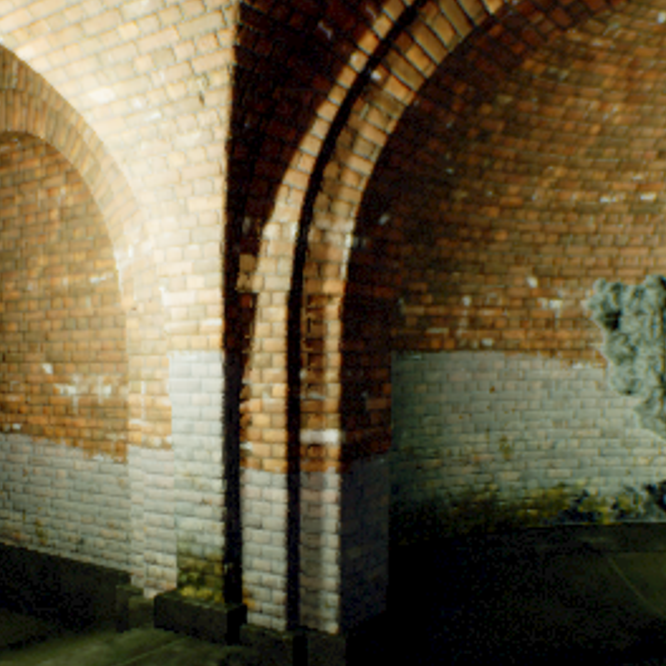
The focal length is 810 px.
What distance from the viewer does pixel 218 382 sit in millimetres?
5071

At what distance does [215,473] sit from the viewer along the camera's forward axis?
508 centimetres

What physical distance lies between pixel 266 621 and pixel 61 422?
2768 millimetres

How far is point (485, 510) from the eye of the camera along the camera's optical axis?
297 inches

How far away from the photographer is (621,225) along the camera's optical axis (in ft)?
26.0

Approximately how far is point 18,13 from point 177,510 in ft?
10.5

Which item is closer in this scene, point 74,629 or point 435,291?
point 74,629

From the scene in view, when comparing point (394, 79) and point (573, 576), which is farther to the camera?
point (573, 576)

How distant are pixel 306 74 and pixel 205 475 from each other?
2469mm

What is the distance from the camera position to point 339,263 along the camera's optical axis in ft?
16.3

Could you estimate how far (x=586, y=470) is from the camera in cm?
801

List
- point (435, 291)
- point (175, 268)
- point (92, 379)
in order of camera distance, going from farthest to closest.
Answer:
point (435, 291) → point (92, 379) → point (175, 268)

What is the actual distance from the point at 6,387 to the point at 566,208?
5.21 metres

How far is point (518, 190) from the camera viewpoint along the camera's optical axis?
7339mm

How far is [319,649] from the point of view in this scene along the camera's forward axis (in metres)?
4.86

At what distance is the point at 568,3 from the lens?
481 centimetres

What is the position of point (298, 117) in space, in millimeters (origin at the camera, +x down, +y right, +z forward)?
(-1211, -237, 4953)

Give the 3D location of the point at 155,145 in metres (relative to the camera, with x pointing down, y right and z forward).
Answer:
(-1.12, -1.11, 5.06)

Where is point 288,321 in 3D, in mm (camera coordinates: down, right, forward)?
(-44, -294, 5002)

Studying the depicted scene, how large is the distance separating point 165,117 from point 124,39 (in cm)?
47

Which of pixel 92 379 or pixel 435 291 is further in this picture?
pixel 435 291

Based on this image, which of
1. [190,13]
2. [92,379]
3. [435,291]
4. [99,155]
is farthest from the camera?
[435,291]

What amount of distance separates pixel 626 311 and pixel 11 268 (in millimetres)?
5639
